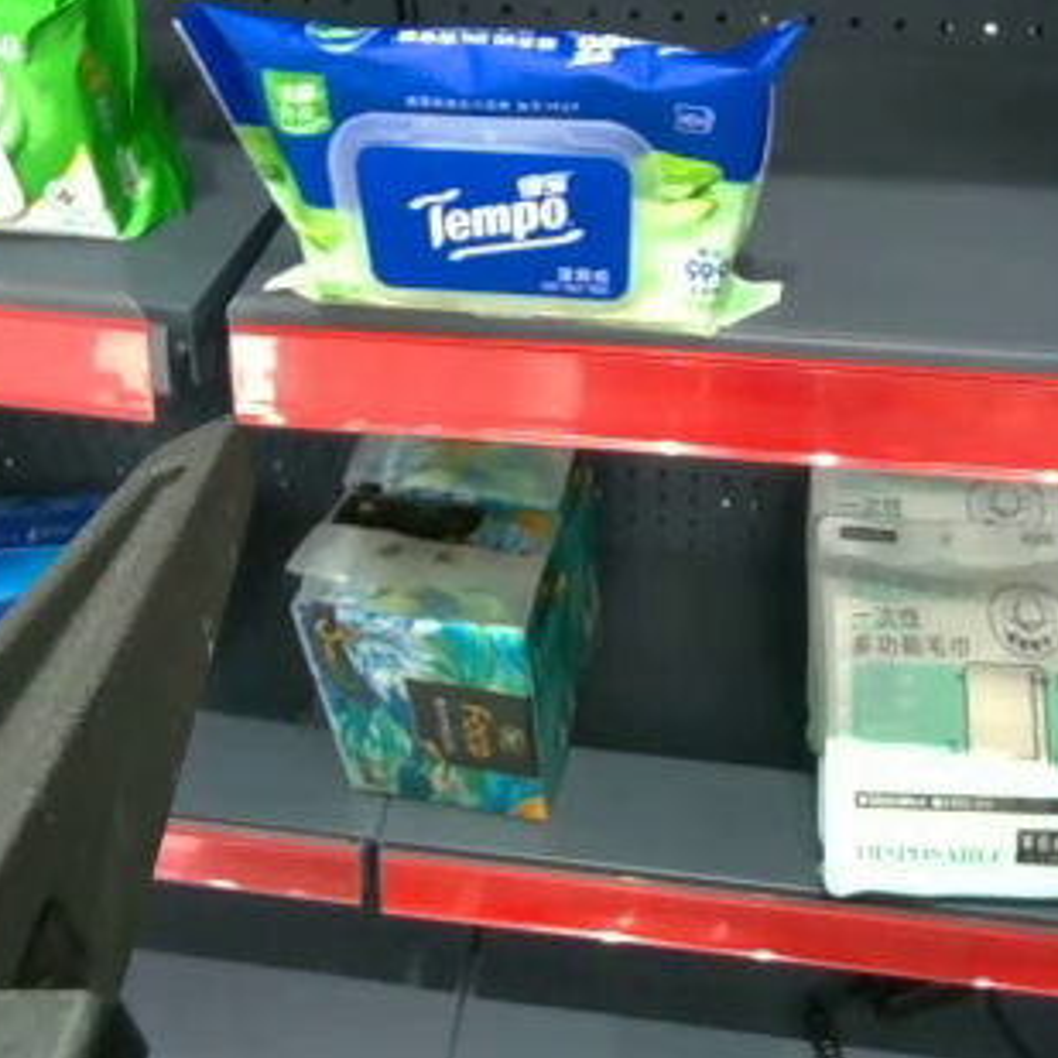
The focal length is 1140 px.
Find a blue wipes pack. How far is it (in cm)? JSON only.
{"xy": [511, 172], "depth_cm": 37.9}
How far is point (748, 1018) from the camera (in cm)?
96.5
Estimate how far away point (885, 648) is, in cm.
69.5
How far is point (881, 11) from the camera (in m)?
0.606
